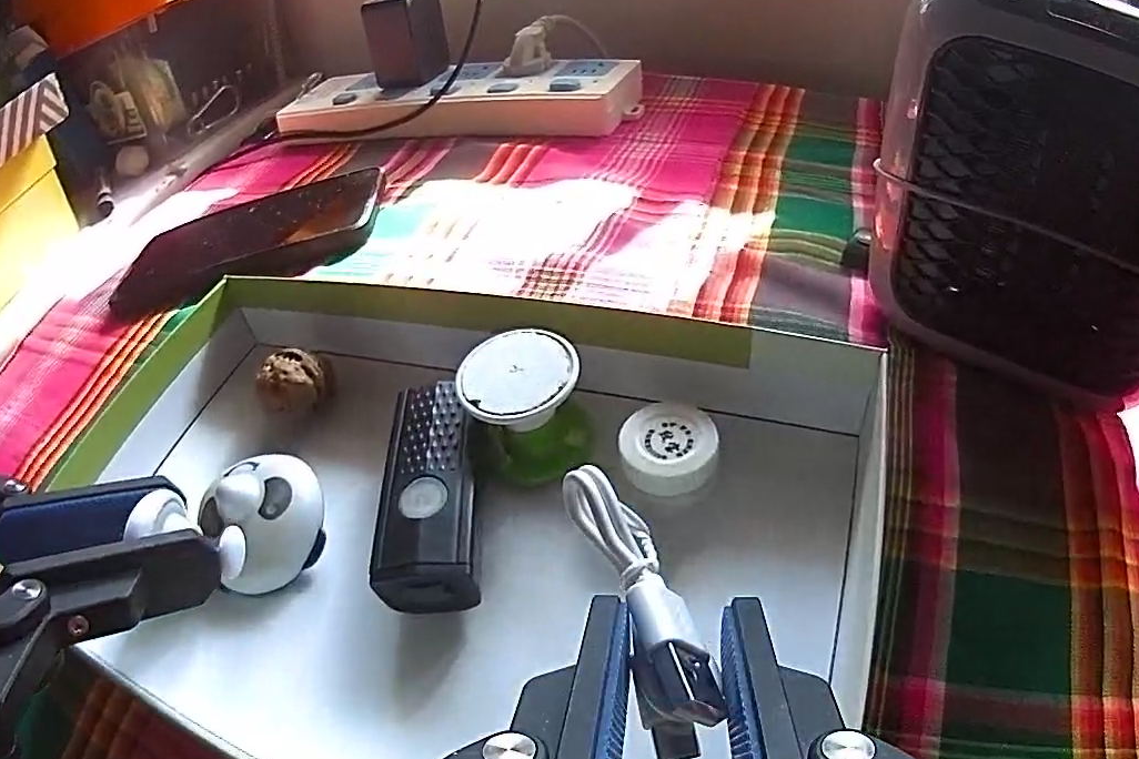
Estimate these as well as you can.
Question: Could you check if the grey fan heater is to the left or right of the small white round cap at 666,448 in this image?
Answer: Right

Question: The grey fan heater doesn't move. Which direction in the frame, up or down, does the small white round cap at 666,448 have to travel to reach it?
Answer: Up

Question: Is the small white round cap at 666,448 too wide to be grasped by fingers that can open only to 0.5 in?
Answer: Yes

